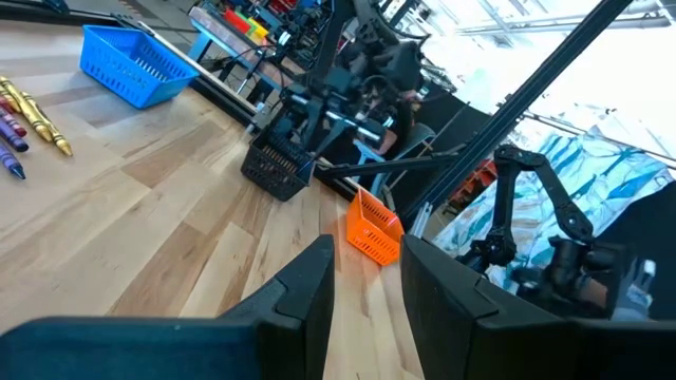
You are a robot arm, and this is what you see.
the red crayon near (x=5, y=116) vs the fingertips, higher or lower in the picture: higher
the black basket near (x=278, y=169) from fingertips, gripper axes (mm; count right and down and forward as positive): -108, 92, 413
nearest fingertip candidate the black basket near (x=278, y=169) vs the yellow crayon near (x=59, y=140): yellow crayon
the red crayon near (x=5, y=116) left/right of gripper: left
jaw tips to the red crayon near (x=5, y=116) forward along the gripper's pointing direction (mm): 212
